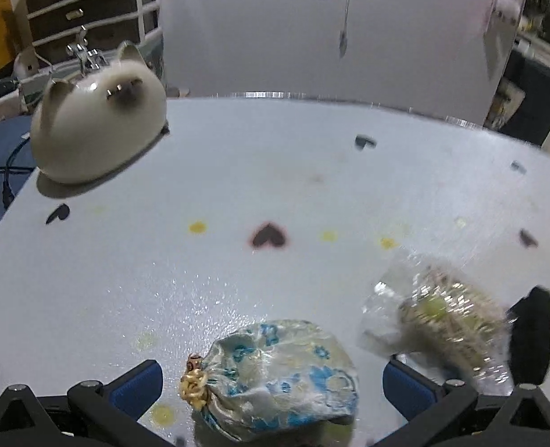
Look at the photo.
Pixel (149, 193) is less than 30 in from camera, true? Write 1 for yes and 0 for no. 1
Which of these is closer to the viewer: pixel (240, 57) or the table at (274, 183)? table at (274, 183)
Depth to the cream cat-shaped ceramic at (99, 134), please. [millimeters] 299
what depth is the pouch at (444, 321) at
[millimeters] 184
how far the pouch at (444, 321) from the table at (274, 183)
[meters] 0.204
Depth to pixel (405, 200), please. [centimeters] 32.3
